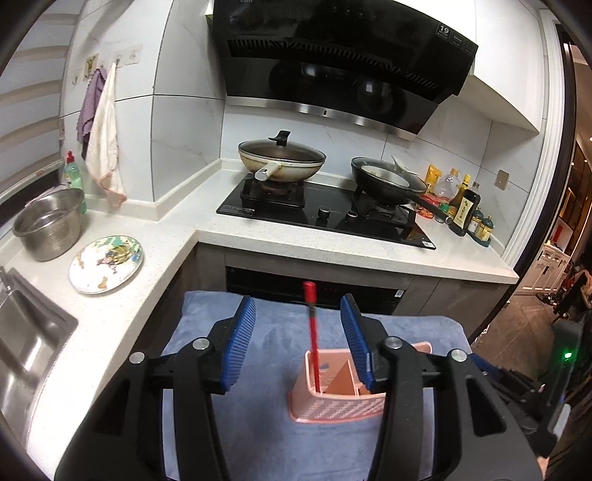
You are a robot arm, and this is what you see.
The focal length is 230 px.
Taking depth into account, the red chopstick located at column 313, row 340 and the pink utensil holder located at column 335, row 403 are 8.6 cm apart.
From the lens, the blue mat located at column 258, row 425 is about 26.0 cm away.
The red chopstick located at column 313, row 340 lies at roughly 23.6 cm from the camera.
